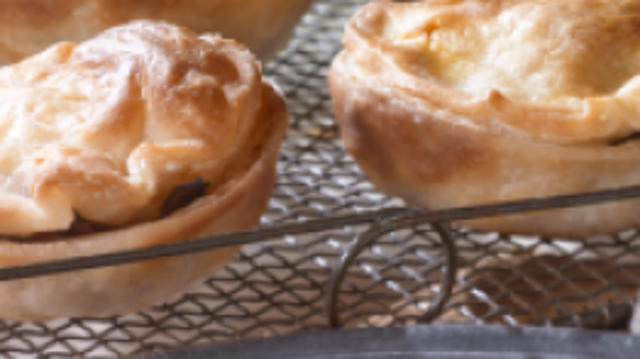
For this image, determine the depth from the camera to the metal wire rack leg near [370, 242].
31.3 centimetres
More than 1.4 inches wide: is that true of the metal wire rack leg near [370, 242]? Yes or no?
No
